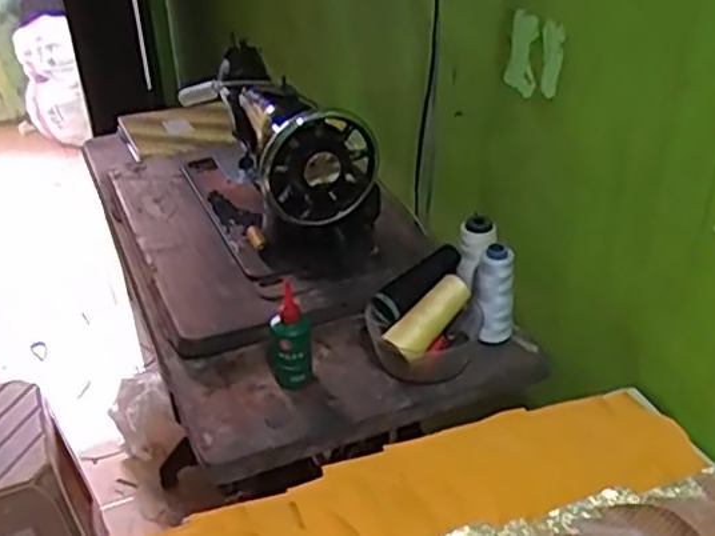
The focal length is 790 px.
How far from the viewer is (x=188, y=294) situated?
1.010 m

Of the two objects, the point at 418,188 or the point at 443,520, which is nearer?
the point at 443,520

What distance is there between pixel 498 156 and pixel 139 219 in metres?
0.519

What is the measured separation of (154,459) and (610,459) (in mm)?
1229

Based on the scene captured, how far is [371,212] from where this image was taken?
0.990 m

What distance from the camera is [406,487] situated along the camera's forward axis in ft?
2.298

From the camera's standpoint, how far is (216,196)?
1.184m

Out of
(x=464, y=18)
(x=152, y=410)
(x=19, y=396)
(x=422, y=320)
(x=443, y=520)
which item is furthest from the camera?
(x=152, y=410)

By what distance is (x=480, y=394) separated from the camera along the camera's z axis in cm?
87.0

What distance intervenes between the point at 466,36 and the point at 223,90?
0.361m

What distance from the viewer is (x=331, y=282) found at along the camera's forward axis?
98.0 centimetres

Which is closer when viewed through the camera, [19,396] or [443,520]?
[443,520]

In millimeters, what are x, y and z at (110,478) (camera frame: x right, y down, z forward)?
(-560, 475, 1762)

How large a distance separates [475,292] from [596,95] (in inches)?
9.44

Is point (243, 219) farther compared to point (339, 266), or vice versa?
point (243, 219)

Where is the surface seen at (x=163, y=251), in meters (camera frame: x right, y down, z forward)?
(-0.263, -0.023, 1.061)

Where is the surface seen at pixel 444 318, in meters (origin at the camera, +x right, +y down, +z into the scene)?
(0.094, 0.054, 0.859)

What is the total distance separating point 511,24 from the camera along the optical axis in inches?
35.30

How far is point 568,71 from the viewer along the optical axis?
33.05 inches

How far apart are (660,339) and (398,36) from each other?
0.601m

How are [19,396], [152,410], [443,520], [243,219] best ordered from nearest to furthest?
[443,520] < [243,219] < [19,396] < [152,410]

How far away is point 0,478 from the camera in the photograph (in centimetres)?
122.5

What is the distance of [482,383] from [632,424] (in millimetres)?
167
